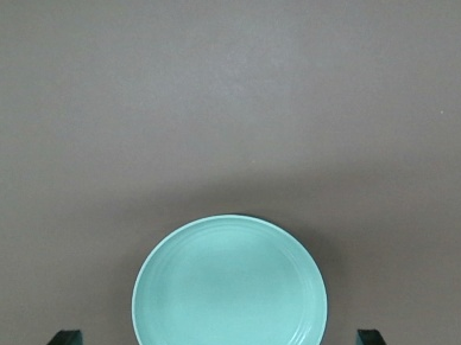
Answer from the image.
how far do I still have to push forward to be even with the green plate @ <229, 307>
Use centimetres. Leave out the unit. 31.3
